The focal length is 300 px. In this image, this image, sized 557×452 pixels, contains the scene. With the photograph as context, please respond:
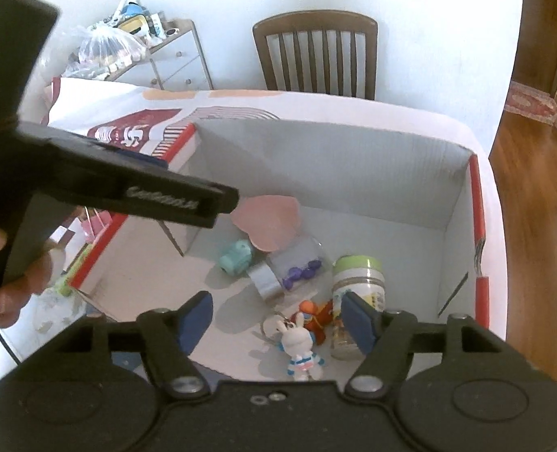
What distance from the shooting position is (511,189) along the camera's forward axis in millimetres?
1221

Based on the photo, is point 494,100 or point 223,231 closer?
point 223,231

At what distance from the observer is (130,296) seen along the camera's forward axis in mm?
250

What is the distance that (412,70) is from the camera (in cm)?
93.4

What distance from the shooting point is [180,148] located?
0.285 metres

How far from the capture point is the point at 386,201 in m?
0.289

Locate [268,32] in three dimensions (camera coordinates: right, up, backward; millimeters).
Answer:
(-34, 703, -937)

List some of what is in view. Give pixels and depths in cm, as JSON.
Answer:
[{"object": "white rabbit keychain", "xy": [299, 346], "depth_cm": 22.0}, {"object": "green-lidded jar", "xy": [358, 279], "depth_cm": 22.5}]

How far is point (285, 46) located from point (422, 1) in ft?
1.779

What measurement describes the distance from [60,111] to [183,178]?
95.2cm

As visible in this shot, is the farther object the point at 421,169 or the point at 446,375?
the point at 421,169

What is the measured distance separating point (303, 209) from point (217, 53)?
114.1cm

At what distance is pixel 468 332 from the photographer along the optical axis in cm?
7.3

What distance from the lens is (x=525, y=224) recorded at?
108.3cm

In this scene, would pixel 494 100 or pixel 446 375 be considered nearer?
pixel 446 375

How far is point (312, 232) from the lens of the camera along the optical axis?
314 mm

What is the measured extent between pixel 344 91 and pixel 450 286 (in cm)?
106.2

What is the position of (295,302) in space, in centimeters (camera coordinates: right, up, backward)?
(1.6, -7.0, -26.9)
